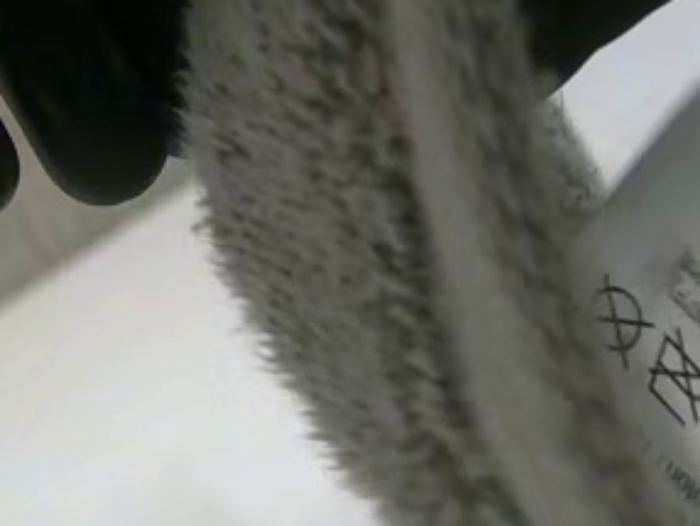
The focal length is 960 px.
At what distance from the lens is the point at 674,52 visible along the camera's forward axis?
68.4cm

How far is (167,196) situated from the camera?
728 millimetres

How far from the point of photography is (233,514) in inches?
15.48

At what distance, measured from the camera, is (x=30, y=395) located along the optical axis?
544 mm

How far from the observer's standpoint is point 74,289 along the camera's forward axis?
0.652 metres

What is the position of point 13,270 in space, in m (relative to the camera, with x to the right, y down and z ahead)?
(-0.245, 0.006, 0.675)

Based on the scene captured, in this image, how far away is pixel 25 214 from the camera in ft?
2.203

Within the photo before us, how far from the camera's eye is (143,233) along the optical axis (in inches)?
27.13

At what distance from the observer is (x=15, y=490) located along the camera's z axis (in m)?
0.464

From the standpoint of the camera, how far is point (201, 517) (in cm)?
39.8
